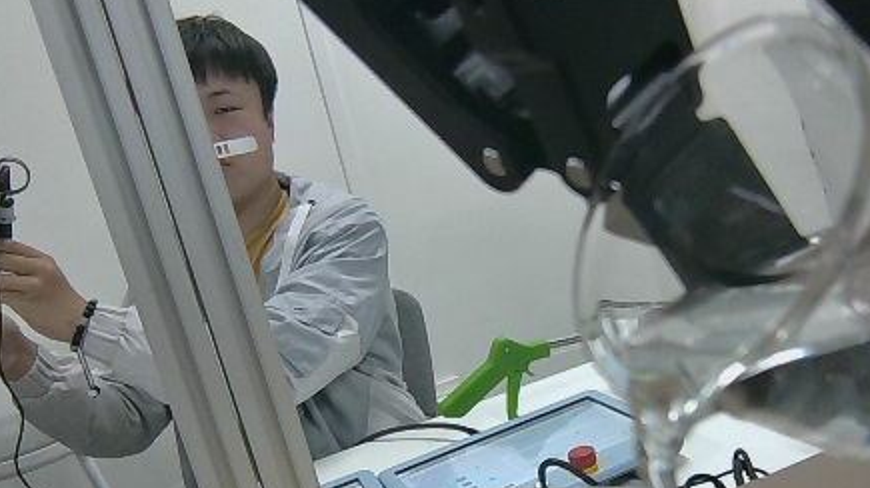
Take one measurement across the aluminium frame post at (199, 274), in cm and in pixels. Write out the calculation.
Real size ≈ 5.9 cm
Opposite edges: (135, 296), (247, 259)
Size in pixels = √((247 - 135)² + (296 - 259)²) = 118 px
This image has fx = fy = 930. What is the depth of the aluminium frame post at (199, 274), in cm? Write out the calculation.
Distance from the camera = focal length · real size / size in pixels = 930 · 5.9 / 118 = 46.5 cm
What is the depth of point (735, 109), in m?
0.128
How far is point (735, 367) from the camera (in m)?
0.132
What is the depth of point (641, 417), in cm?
14.7
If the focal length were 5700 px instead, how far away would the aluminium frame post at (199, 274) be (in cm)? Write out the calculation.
Distance from the camera = focal length · real size / size in pixels = 5700 · 5.9 / 118 = 285.0 cm
